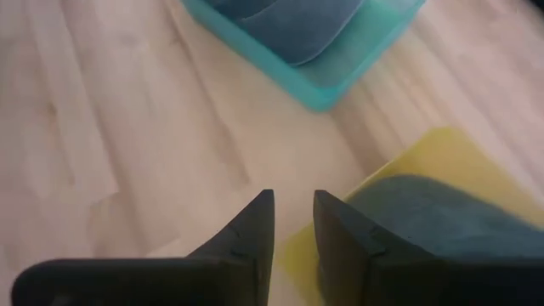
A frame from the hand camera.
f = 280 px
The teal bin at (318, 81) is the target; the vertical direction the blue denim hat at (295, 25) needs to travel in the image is down.
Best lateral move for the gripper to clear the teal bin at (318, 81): left.
